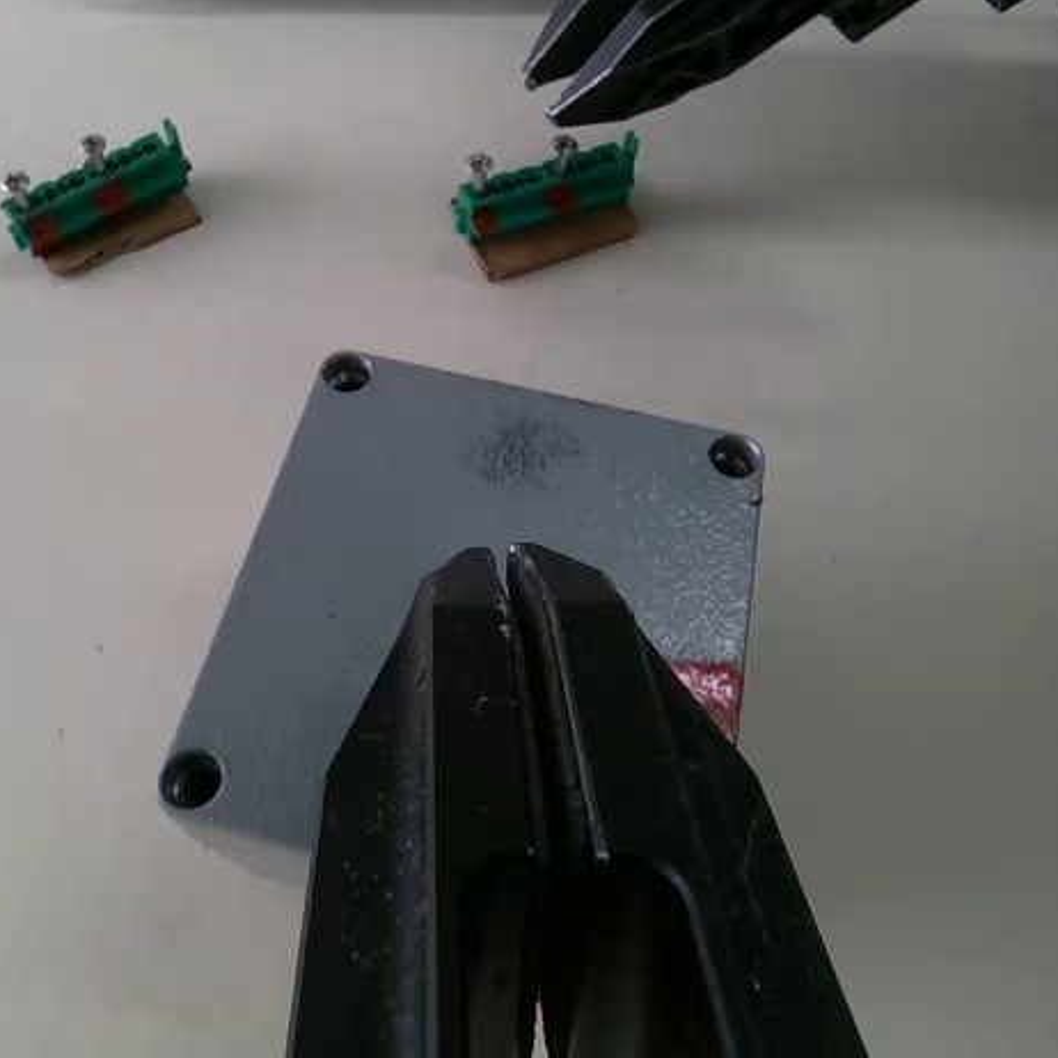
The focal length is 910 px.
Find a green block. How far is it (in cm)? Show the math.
Location: (530, 198)
Endpoints: (455, 219), (633, 165)
Apparent span = sqrt((633 - 455)^2 + (219 - 165)^2) = 186 px
Real span: about 4.7 cm
Distance = focal length * real span / apparent span = 910 * 4.7 / 186 = 23.0 cm
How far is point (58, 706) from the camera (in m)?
0.177
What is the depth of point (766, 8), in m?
0.181
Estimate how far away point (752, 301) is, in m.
0.226
